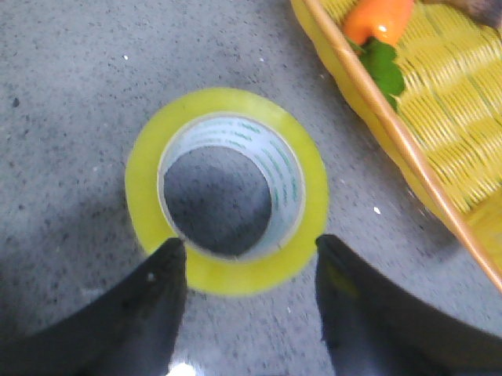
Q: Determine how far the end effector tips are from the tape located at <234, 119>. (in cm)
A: 12.0 cm
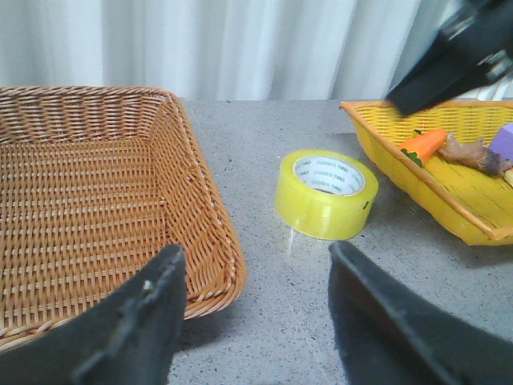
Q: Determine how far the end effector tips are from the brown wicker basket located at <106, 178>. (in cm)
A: 34.4 cm
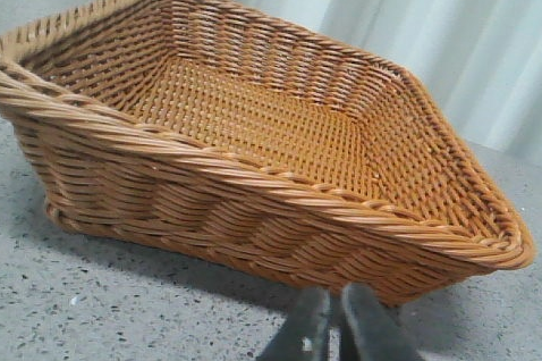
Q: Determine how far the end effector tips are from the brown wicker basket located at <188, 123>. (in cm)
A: 27.1 cm
